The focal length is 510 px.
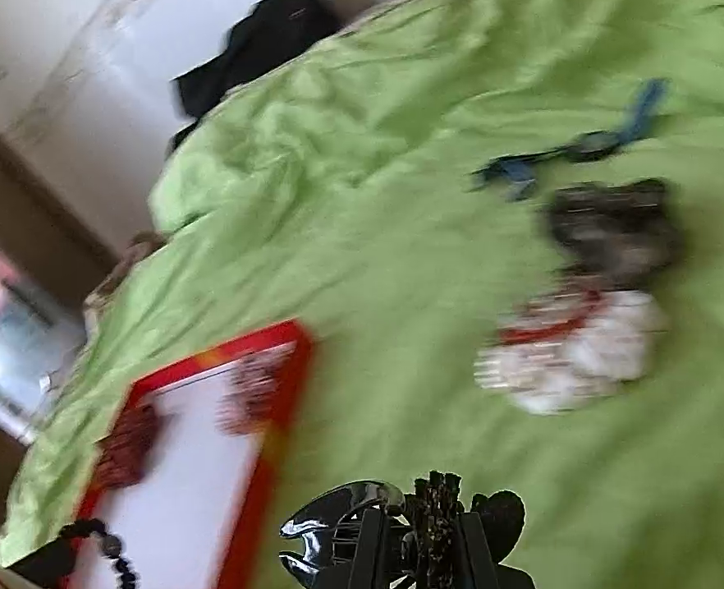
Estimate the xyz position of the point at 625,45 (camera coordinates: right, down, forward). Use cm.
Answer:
(26.0, -27.6, 43.1)

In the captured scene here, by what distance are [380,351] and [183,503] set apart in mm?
209

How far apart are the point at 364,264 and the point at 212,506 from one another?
259mm

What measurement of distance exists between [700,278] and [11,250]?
1.45 m

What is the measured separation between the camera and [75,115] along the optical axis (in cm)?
114.1

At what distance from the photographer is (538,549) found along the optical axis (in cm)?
20.3

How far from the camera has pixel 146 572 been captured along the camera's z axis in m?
0.34

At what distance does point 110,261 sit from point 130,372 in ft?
2.89

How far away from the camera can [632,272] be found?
264 millimetres

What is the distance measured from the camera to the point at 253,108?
29.02 inches

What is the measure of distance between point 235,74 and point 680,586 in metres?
0.87

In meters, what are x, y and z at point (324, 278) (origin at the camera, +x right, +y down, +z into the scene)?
(-0.038, -0.016, 0.510)

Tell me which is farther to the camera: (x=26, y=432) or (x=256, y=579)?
(x=26, y=432)

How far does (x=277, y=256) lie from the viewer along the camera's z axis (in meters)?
0.63

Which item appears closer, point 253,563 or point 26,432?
point 253,563

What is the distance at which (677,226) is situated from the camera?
0.888ft

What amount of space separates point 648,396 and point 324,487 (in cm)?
21.0

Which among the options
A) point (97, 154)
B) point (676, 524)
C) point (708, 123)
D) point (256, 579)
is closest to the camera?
point (676, 524)

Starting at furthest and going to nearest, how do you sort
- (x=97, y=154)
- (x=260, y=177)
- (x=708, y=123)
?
(x=97, y=154), (x=260, y=177), (x=708, y=123)

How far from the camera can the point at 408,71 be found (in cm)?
56.2

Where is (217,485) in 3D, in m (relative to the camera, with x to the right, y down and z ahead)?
(-0.118, 0.147, 0.369)

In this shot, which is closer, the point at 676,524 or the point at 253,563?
the point at 676,524

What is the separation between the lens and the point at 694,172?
1.061ft
